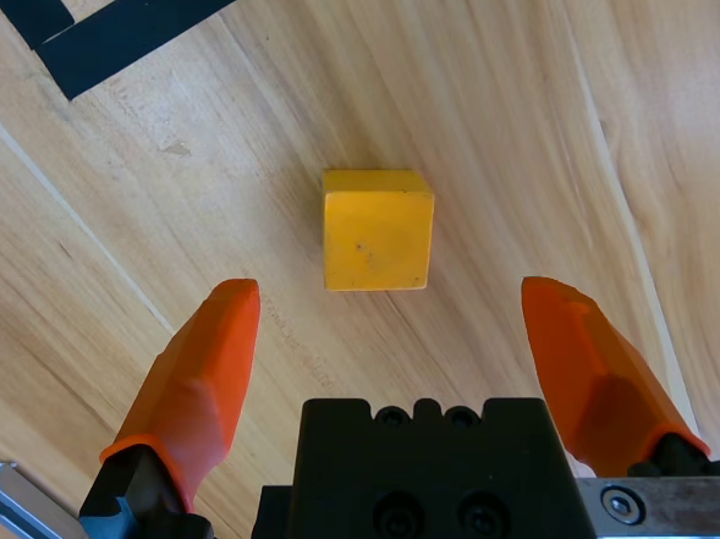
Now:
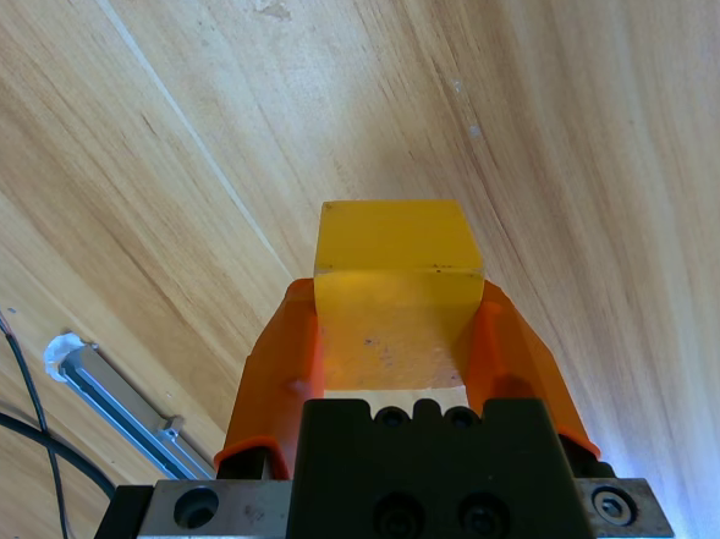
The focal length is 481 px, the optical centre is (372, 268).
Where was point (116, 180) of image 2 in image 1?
[34, 301]
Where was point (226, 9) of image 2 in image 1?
[133, 150]
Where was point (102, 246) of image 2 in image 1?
[20, 364]
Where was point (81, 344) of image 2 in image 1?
out of view
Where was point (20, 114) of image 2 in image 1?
out of view
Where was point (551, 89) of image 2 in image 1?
hidden
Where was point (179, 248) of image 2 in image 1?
[99, 358]
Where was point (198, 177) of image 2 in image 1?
[115, 293]
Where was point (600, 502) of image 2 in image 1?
on the gripper
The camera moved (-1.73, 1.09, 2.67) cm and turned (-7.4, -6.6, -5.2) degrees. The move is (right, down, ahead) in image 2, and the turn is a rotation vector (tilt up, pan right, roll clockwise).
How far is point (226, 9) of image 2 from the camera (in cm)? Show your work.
In image 1: (133, 150)
Lens distortion: small
With the camera's turn undone = (133, 150) rotated by (7.4, 6.6, 5.2) degrees = (204, 70)
Disparity in y = 70 − 9 = 61 px
Pixels from centre = 70 − 268 = -198 px
Depth = (focal length × move down − pixels from centre × move ahead) / disparity = (481 × 1.09 − (-198) × 2.67) / 61 = (524.29 − (-528.66)) / 61 = 1052.95 / 61 = 17.3 cm
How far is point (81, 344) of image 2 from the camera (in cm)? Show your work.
In image 1: out of view, so can't triangulate
Estimated depth ≈ 24.4 cm
